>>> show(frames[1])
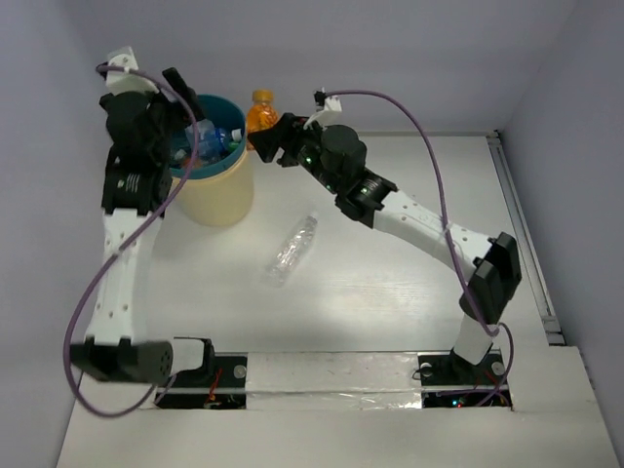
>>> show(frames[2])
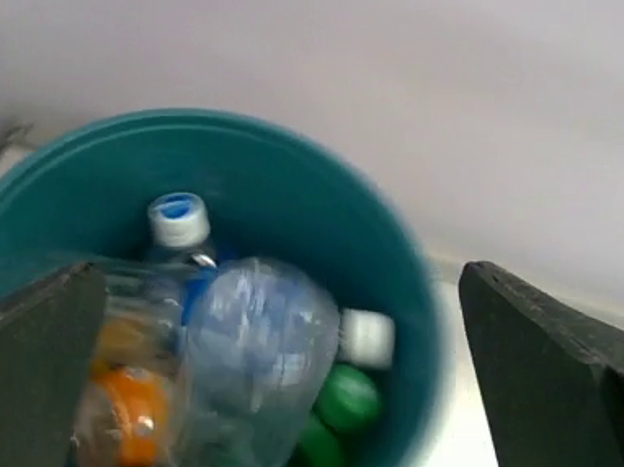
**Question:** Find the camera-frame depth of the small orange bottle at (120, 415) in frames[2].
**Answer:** 0.353 m

